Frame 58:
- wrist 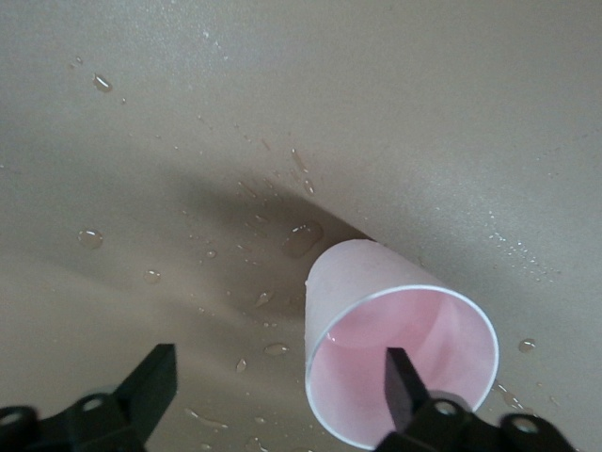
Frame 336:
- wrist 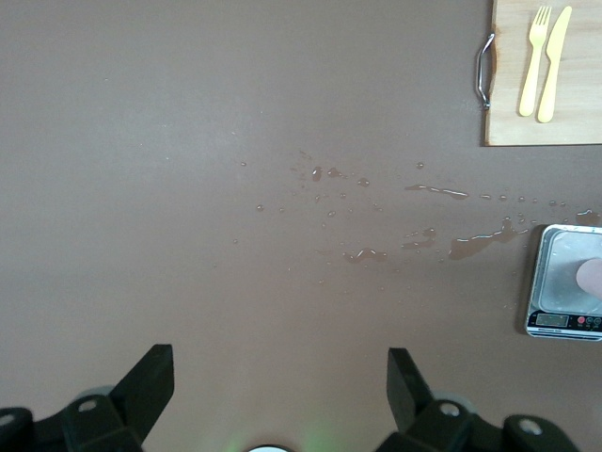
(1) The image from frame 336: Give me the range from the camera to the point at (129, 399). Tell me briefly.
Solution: Roughly 11.5 cm from the viewpoint.
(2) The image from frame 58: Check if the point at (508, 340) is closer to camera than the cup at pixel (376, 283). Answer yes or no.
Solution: no
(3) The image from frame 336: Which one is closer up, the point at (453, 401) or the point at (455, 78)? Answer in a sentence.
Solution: The nearer one is the point at (453, 401).
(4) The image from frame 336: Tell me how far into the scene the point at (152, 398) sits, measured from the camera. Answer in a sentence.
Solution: Its depth is about 13.2 cm.
